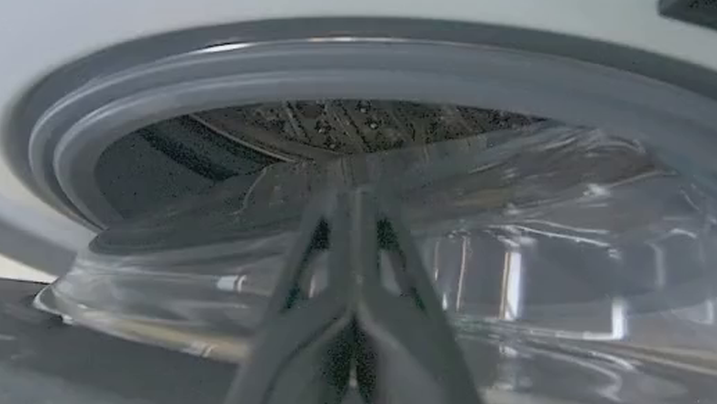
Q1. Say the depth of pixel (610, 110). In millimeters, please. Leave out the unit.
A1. 165

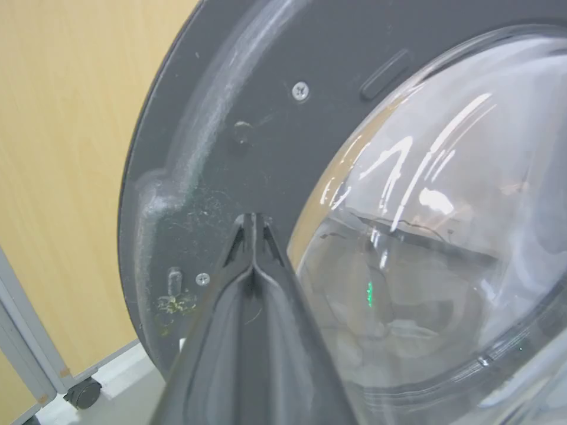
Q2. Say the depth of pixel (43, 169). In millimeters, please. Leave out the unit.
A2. 434

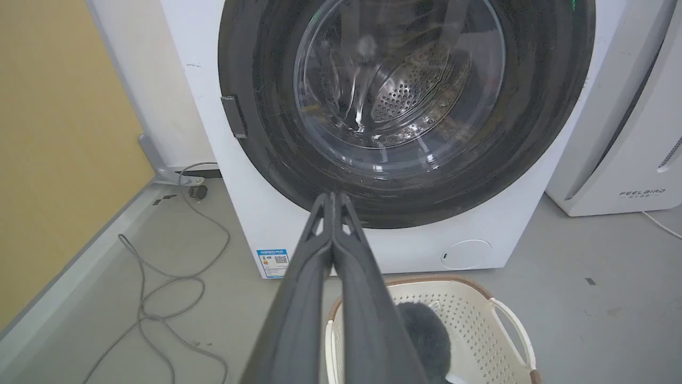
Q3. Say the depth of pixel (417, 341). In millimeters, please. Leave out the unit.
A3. 423

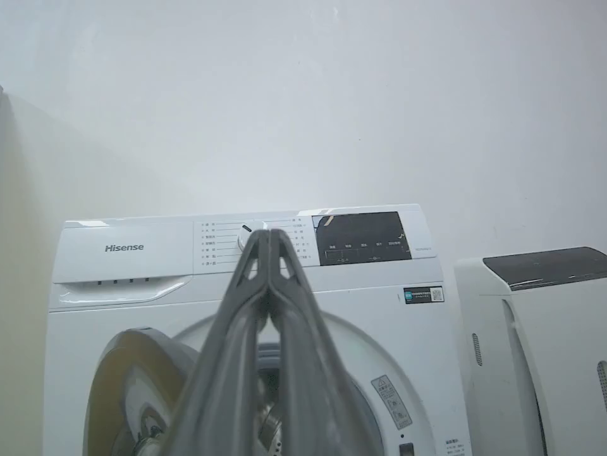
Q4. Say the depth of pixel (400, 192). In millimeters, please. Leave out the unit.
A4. 1057

